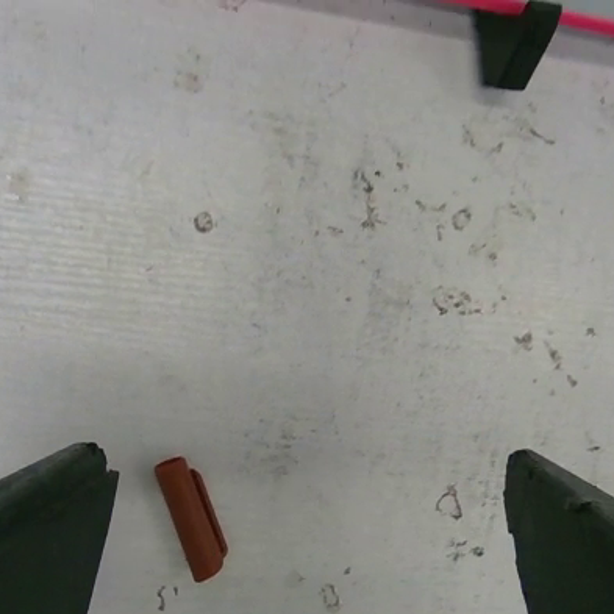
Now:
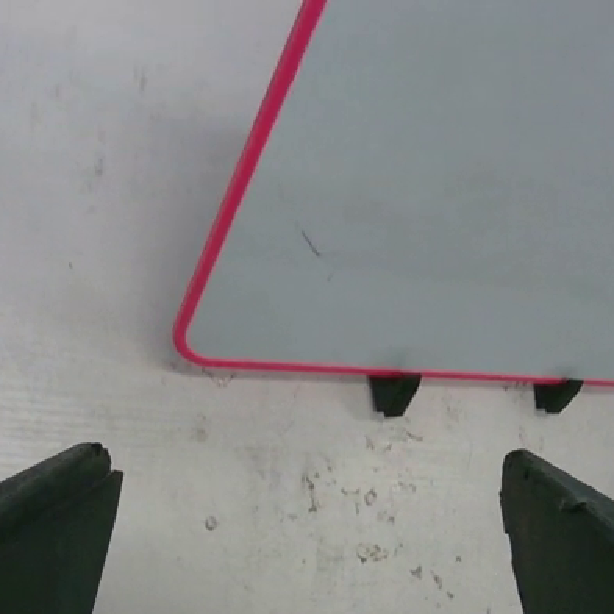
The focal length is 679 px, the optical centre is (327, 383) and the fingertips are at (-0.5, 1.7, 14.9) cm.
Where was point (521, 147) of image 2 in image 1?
out of view
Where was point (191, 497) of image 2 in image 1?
[172, 178]
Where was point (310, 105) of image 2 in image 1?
out of view
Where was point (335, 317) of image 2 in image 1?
out of view
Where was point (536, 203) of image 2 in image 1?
out of view
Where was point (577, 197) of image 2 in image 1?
out of view
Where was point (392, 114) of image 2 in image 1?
out of view
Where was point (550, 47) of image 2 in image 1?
out of view
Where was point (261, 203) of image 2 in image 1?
out of view
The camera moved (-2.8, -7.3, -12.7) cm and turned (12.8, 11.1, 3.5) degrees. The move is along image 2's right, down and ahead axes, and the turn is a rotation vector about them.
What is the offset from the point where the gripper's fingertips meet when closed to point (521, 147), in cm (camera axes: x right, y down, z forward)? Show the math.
In image 1: out of view, so can't triangulate
Depth by eye ~ 27.8 cm
Right of the camera = (x - centre x) * depth / focal length = (521 - 327) * 27.8 / 679 = 7.9 cm
Down from the camera = (y - centre y) * depth / focal length = (147 - 383) * 27.8 / 679 = -9.7 cm
Offset = (right, down, depth) - fingertips = (7.9, -9.7, 27.8) - (-0.5, 1.7, 14.9) = (8.4, -11.4, 12.9) cm
Is that point where the fingertips would close? no
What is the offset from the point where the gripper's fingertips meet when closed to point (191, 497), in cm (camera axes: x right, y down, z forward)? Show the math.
In image 1: (172, 178)
Lens distortion: small
With the camera's turn undone = (172, 178) rotated by (-12.8, -11.1, -3.5) degrees = (26, 342)
Disparity in x = 26 - 191 = -165 px
Pixels from centre = 26 - 327 = -301 px
Depth = (focal length * move right - pixels from centre * move ahead) / disparity = (679 * (-2.8) - (-301) * (-12.7)) / (-165) = (-1901.2 - 3822.7) / (-165) = -5723.9 / (-165) = 34.7 cm
Right of the camera = (x - centre x) * depth / focal length = (191 - 327) * 34.7 / 679 = -7.0 cm
Down from the camera = (y - centre y) * depth / focal length = (497 - 383) * 34.7 / 679 = 5.8 cm
Offset = (right, down, depth) - fingertips = (-7.0, 5.8, 34.7) - (-0.5, 1.7, 14.9) = (-6.5, 4.1, 19.8) cm
Is that point where the fingertips would close? no
